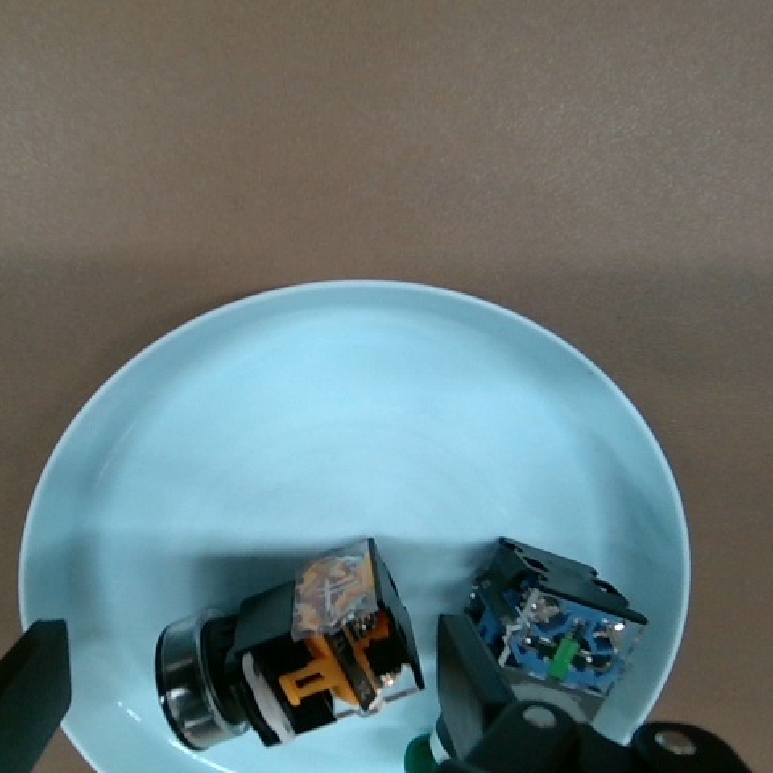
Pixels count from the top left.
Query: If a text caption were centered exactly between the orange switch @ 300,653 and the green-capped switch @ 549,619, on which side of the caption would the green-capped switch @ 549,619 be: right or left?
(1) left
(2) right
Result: 2
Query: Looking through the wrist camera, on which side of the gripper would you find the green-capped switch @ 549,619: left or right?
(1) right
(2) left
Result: 1
